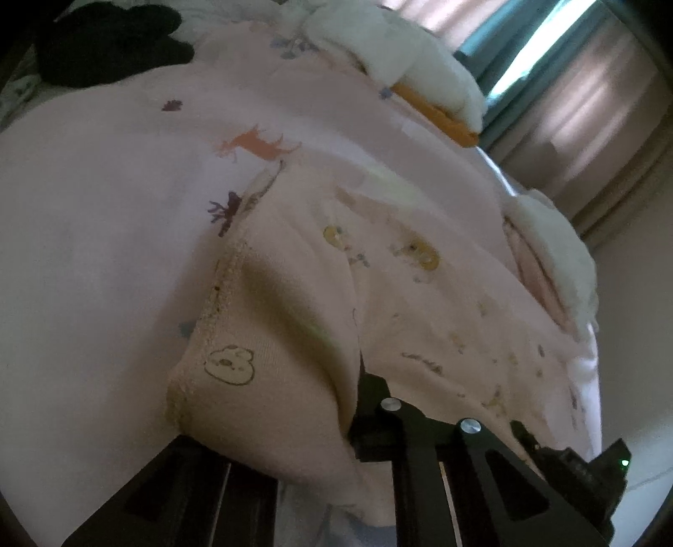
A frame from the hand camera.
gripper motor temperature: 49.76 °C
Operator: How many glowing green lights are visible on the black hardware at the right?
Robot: There is one green light.
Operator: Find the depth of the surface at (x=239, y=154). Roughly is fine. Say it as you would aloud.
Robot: Nineteen centimetres
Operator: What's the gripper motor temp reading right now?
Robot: The gripper motor temperature reads 49.76 °C.
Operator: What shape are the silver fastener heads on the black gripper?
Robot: They are round.
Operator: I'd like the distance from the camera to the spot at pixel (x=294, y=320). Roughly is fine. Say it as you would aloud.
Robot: Nine centimetres
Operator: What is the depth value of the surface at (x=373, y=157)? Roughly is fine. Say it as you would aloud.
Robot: Twenty-nine centimetres
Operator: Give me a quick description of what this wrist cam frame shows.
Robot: A black gripper is holding a peach-colored cloth with small cartoon animal prints over a bed with a pale printed sheet, with bunched white bedding and curtains in the background.
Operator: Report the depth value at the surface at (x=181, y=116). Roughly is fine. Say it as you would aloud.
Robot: Eighteen centimetres
